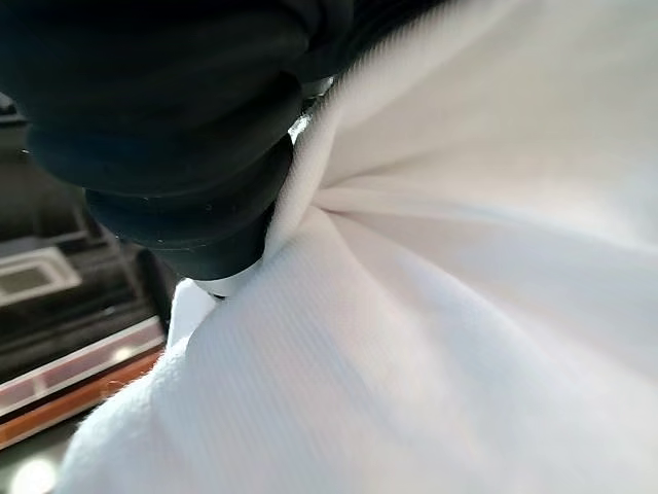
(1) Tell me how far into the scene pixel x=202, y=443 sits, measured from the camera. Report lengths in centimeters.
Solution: About 4.8 cm.
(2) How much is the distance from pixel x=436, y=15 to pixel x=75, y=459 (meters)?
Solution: 0.090 m
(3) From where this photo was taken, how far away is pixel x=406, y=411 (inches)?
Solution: The depth is 2.4 in.
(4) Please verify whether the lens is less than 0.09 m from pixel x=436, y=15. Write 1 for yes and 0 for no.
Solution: 1
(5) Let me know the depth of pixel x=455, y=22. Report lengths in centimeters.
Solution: Roughly 5.8 cm.
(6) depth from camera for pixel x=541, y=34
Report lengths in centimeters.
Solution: 6.7 cm or so.
